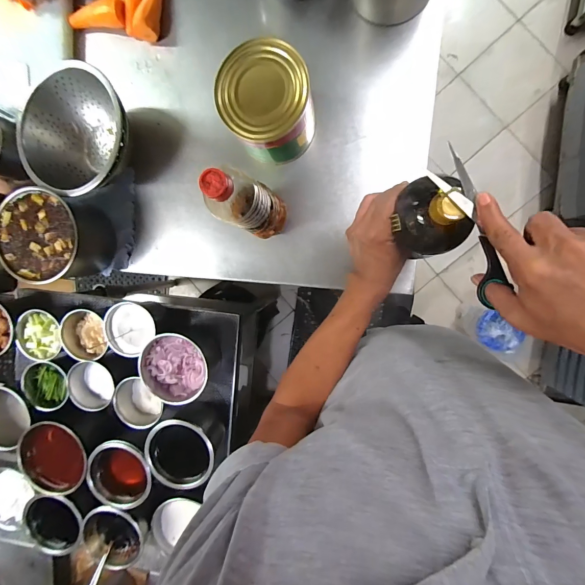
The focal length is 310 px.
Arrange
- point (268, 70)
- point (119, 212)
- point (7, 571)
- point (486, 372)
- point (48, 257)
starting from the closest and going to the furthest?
point (486, 372) → point (268, 70) → point (48, 257) → point (119, 212) → point (7, 571)

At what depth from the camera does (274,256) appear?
64.2 centimetres

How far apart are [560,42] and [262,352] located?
1793 millimetres

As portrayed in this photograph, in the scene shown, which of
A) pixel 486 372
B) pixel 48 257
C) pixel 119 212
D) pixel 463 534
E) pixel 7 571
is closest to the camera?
pixel 463 534

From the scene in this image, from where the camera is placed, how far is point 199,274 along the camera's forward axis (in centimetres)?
68.1

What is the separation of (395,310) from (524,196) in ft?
2.35

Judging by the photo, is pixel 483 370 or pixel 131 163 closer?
pixel 483 370

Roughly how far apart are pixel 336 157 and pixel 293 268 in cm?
22.8

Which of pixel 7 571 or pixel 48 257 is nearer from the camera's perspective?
pixel 48 257

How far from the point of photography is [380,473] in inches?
9.22

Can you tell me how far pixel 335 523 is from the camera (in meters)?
0.21

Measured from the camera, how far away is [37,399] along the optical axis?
0.76 m

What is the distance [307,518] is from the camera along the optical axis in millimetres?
218

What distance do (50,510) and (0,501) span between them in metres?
0.20

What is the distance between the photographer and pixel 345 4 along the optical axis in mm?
564

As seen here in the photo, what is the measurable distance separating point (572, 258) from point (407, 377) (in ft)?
0.59

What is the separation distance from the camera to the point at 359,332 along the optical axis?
1.413 feet

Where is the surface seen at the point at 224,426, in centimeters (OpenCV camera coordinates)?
(-17.0, 33.8, 78.0)

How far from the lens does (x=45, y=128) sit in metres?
0.62

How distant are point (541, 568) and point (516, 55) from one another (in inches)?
68.04

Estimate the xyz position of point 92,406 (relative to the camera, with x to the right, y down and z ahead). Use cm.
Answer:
(-48.5, 27.6, 75.6)

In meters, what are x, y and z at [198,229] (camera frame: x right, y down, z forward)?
(-0.202, -0.135, 0.662)

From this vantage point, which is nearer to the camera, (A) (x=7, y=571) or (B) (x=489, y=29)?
(A) (x=7, y=571)
